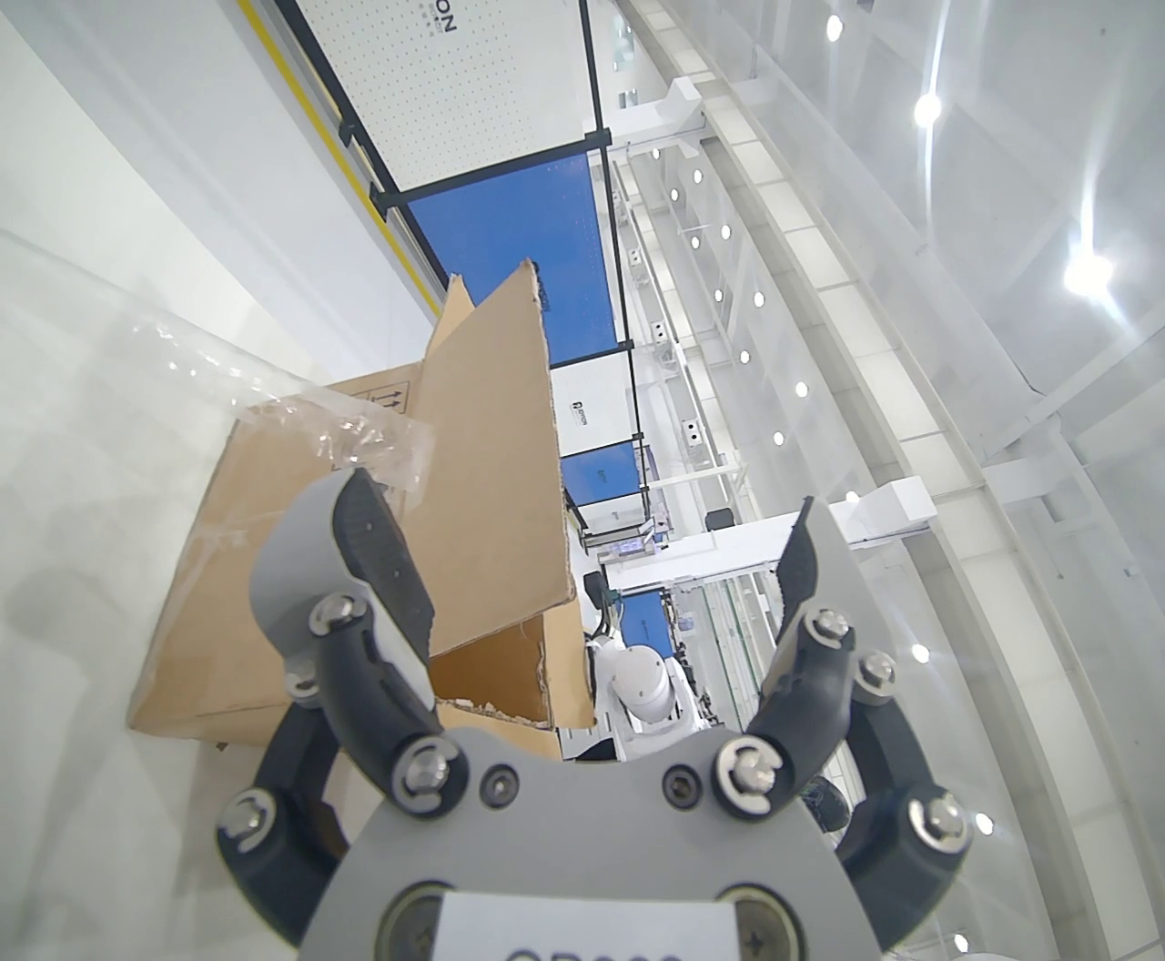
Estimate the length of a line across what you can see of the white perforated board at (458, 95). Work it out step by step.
Actual size ≈ 96.8 cm
Edge pixels: (348, 95), (582, 95)
Size in pixels = 582 - 348 = 234 px
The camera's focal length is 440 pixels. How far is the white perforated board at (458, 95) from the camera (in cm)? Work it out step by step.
Depth = focal length × actual size / size in pixels = 440 × 96.8 / 234 = 182.0 cm
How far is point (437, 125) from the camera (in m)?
1.819
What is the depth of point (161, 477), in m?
0.273
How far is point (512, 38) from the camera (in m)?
1.594
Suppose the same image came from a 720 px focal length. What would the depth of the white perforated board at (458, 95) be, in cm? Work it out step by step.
Depth = focal length × actual size / size in pixels = 720 × 96.8 / 234 = 297.8 cm
